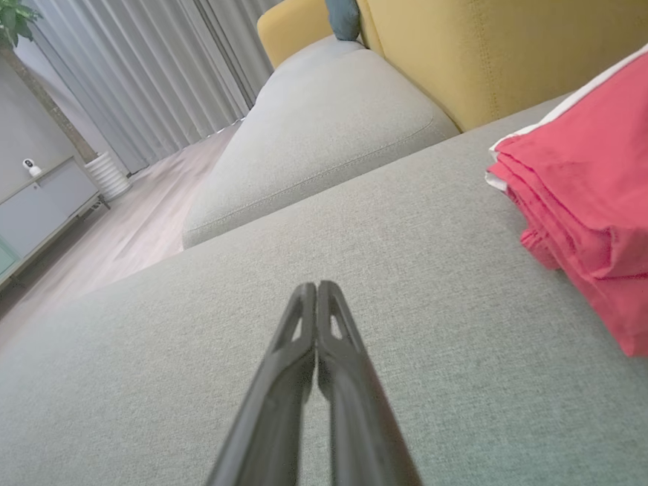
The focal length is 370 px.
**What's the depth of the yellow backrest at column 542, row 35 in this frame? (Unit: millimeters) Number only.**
477

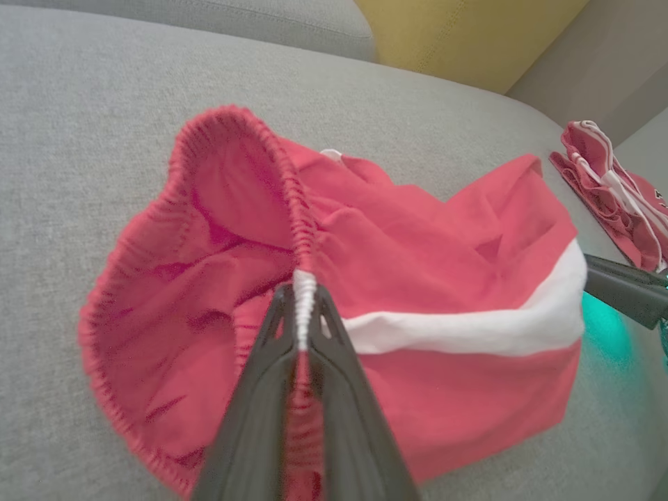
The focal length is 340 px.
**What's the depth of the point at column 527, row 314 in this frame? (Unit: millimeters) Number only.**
128

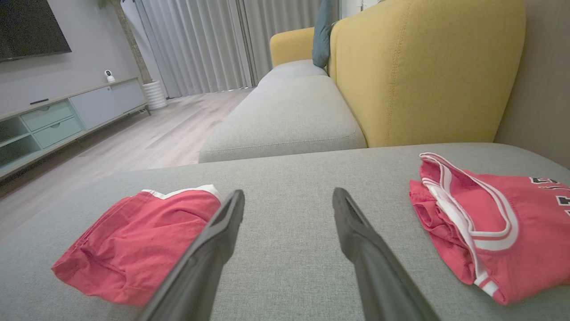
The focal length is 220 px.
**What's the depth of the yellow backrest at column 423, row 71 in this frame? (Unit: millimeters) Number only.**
488

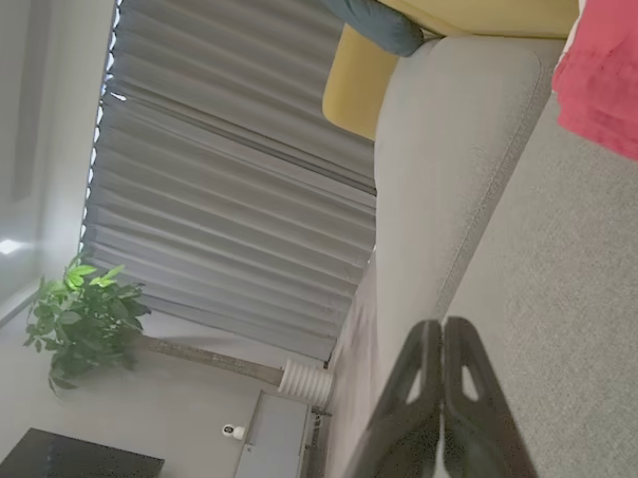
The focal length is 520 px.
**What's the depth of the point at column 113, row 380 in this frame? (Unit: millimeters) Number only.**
3663

